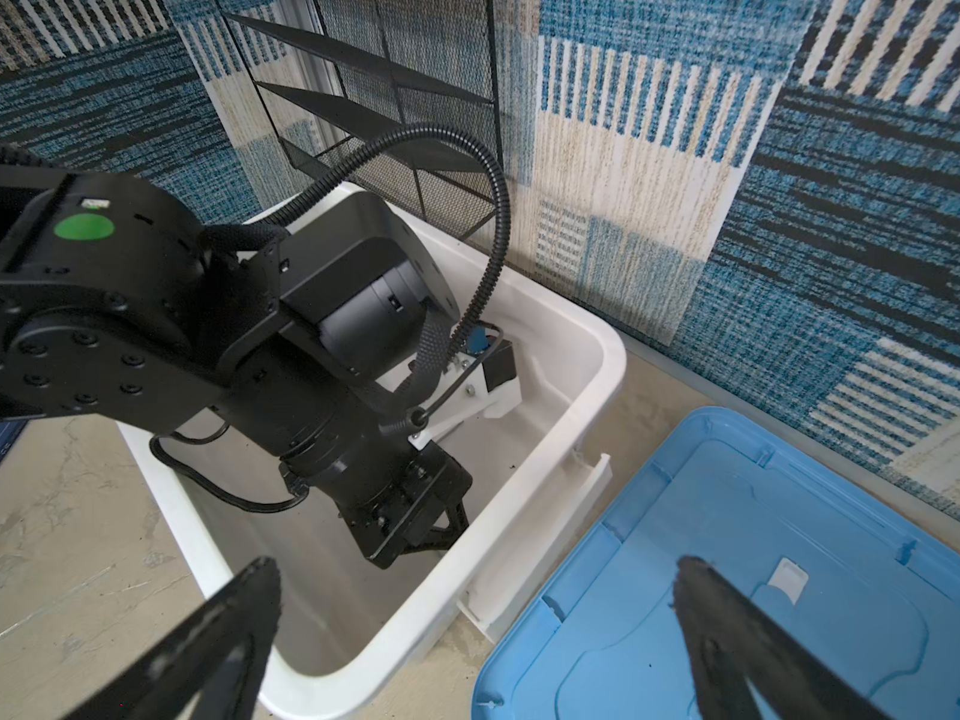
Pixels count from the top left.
Query: How far must I translate sideways so my jaws align with the blue lid @ (914, 626) (cm)?
Result: right: 31.1
Query: I'm aiming for the white bin @ (534, 461): left or right from here?
Result: right
Query: How far above or below the gripper's pointing line does the blue lid @ (914, 626) sit in the in-hand camera (cm)?
Result: down: 20.1
Query: For this image, determine the depth of the white bin @ (534, 461). Answer in cm. Just the number.
Result: 20.0
